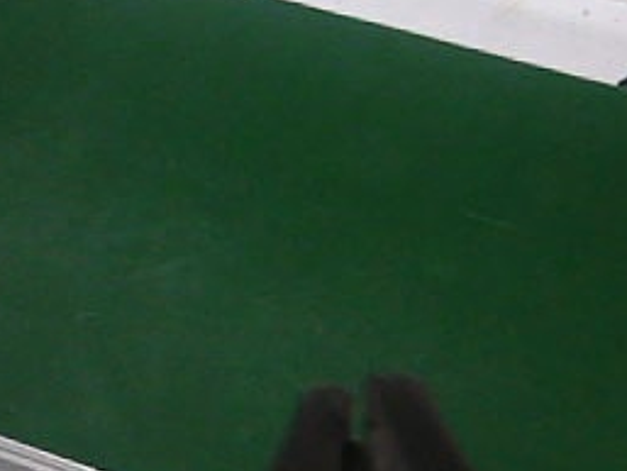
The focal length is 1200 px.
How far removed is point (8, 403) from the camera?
0.985 ft

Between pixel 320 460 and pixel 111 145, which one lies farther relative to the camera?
pixel 111 145

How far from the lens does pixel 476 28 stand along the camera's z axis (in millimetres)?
430

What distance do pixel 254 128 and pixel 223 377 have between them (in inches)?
2.83

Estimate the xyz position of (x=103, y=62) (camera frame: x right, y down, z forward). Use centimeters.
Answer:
(-6.0, -5.0, 34.5)

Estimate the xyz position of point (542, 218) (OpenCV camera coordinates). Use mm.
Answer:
(60, -4, 313)

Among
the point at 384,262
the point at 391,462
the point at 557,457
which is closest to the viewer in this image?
the point at 391,462

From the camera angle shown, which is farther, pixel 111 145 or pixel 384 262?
pixel 111 145

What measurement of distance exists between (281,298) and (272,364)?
18mm

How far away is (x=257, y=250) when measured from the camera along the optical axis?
31.5 cm

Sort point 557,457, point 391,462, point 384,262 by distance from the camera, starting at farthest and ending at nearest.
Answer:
point 384,262, point 557,457, point 391,462

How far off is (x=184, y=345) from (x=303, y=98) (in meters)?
0.08

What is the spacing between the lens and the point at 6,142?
1.098ft

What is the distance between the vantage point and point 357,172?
0.32 m

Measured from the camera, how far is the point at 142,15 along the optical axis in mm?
351

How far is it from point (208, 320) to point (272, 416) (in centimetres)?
3.0

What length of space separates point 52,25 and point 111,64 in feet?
0.08

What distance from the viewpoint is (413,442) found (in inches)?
3.89

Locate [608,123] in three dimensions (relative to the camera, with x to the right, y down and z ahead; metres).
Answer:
(0.081, -0.031, 0.324)

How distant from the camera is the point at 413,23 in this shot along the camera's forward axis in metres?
0.43

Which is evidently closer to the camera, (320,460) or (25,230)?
(320,460)

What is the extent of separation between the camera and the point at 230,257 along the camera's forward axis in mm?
314
